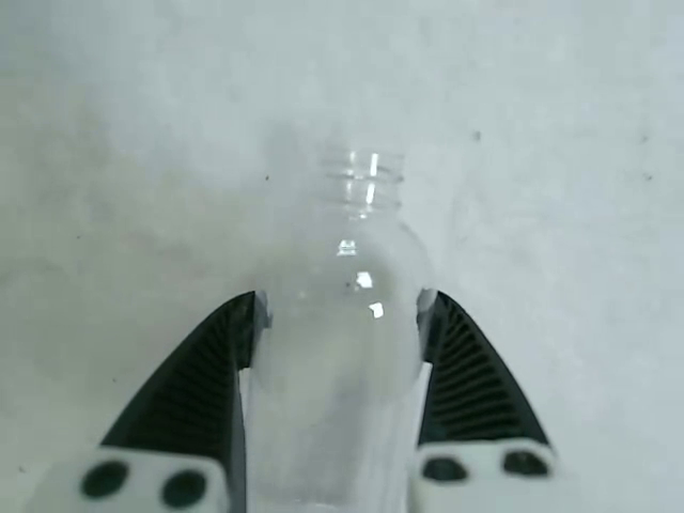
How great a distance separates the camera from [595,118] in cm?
13.1

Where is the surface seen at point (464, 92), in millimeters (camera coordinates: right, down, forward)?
(34, -42, 128)

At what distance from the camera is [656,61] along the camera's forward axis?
129 millimetres

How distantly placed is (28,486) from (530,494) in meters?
0.148

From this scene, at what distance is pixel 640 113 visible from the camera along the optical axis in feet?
0.431

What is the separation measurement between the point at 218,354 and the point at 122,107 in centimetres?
6.9

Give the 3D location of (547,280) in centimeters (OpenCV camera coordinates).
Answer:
(6.0, 0.8, 13.9)

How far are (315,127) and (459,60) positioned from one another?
0.134ft

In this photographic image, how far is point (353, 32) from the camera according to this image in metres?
0.124

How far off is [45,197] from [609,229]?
0.154 metres

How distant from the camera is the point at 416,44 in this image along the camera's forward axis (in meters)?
0.125

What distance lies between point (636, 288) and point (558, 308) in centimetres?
2.3

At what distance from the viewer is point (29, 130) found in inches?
4.96

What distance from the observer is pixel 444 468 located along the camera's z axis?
0.253ft

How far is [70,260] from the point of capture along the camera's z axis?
13.3 cm

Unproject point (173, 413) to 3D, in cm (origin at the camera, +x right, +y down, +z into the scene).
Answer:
(-3.0, 3.0, 9.1)

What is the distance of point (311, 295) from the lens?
13.0 centimetres

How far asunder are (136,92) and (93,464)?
9.0 cm
